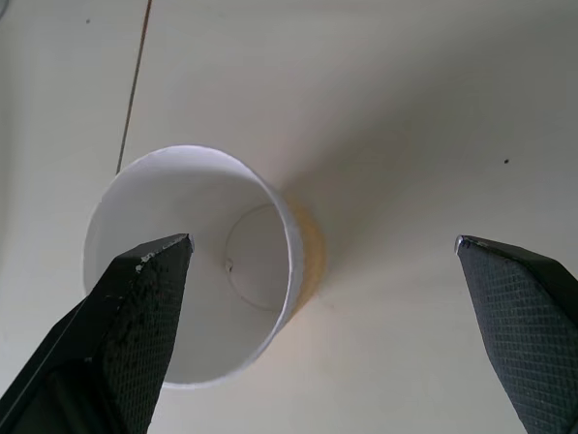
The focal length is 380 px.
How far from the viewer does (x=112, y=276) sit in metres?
0.07

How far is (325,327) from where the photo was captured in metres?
0.18

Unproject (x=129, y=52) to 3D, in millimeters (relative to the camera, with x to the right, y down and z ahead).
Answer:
(-91, -94, 217)

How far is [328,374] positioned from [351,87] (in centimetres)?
13.6

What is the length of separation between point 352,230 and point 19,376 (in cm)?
14.2

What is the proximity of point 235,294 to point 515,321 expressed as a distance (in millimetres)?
134

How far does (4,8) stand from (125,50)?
0.10m

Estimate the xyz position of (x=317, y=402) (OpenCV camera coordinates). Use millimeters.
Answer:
(13, 88, 180)

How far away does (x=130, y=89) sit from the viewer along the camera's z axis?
21.6cm

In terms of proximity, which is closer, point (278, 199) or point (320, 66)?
point (278, 199)

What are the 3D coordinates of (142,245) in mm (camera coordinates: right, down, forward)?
(-32, 6, 84)

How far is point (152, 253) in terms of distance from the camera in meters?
0.08

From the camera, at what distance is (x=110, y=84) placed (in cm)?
22.0

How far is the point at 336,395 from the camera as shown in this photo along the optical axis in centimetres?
17.8

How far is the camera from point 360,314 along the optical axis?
6.87 inches

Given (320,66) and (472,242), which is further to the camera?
(320,66)

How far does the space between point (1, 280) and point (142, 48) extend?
17.0 cm

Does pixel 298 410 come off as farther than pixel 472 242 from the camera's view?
Yes

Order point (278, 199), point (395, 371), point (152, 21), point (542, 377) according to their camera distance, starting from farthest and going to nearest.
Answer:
point (152, 21), point (395, 371), point (278, 199), point (542, 377)

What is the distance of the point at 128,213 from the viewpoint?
0.12 metres

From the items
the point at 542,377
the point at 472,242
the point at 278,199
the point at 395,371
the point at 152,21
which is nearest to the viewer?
the point at 542,377

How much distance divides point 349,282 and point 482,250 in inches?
3.66

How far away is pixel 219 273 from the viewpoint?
18.6cm
